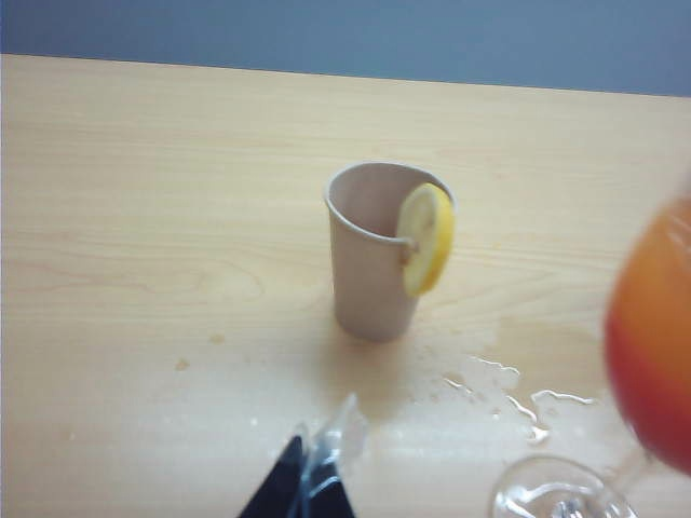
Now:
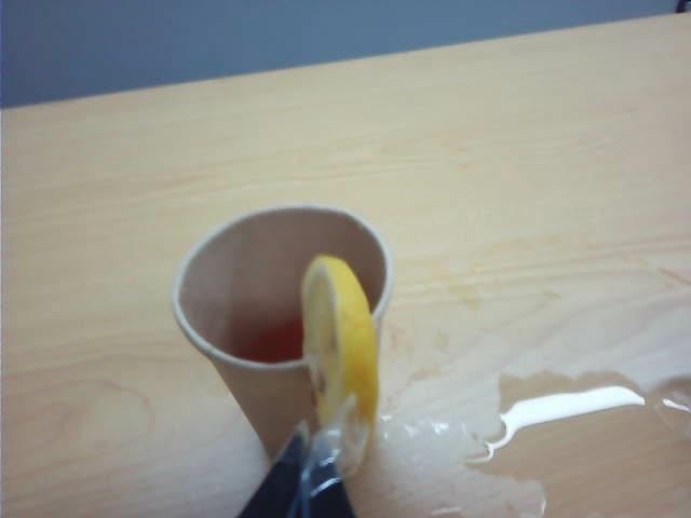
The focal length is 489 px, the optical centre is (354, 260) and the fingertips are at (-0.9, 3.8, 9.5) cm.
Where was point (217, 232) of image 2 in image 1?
[349, 167]
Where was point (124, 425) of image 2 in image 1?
[242, 290]
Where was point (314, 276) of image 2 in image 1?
[417, 195]
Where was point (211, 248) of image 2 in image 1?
[344, 176]
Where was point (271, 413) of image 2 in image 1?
[364, 275]
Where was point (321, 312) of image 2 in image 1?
[422, 210]
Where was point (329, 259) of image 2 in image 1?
[429, 185]
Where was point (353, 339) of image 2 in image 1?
[442, 218]
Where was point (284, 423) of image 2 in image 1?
[367, 287]
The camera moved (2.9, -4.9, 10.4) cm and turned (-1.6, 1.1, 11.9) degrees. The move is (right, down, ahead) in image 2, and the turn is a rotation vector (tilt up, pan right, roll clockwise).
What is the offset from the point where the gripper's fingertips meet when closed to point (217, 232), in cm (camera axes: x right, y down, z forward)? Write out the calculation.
Match in image 1: (349, 167)
Lens distortion: small
Corrected for the turn = (349, 167) rotated by (1.6, -1.1, -11.9) degrees = (319, 157)
Shift in x = 319 − 217 = 102 px
Pixels from centre = 319 − 354 = -35 px
Depth = (focal length × move right − pixels from centre × move ahead) ÷ shift = (489 × 2.9 − (-35) × 10.4) ÷ 102 = (1418.1 − (-364)) ÷ 102 = 1782.1 ÷ 102 = 17.5 cm
Right of the camera = (x − centre x) × depth ÷ focal length = (217 − 354) × 17.5 ÷ 489 = -4.9 cm
Down from the camera = (y − centre y) × depth ÷ focal length = (232 − 260) × 17.5 ÷ 489 = -1.0 cm
From the fingertips = (right, down, depth) − fingertips = (-4.9, -1.0, 17.5) − (-0.9, 3.8, 9.5) = (-4.0, -4.8, 8.0) cm
Between the fingers? no
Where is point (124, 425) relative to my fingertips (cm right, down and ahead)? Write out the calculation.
Match in image 1: (242, 290)
Lens distortion: small
Corrected for the turn = (242, 290) rotated by (1.6, -1.1, -11.9) degrees = (240, 300)
Shift in y = 300 − 425 = -125 px
Pixels from centre = 300 − 260 = 40 px
Depth = (focal length × move down − pixels from centre × move ahead) ÷ shift = (489 × (-4.9) − 40 × 10.4) ÷ (-125) = (-2396.1 − 416) ÷ (-125) = -2812.1 ÷ (-125) = 22.5 cm
Right of the camera = (x − centre x) × depth ÷ focal length = (124 − 354) × 22.5 ÷ 489 = -10.6 cm
Down from the camera = (y − centre y) × depth ÷ focal length = (425 − 260) × 22.5 ÷ 489 = 7.6 cm
From the fingertips = (right, down, depth) − fingertips = (-10.6, 7.6, 22.5) − (-0.9, 3.8, 9.5) = (-9.7, 3.8, 13.0) cm
Between the fingers? no
